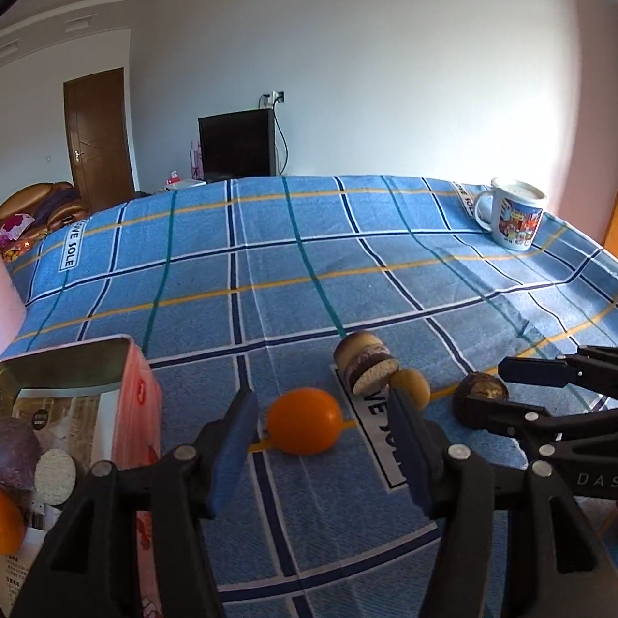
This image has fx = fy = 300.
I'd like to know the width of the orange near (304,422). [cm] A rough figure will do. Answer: About 4 cm across.
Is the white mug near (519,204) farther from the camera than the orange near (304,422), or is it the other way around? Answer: The white mug, it's more distant.
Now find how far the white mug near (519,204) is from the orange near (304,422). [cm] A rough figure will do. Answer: About 41 cm.
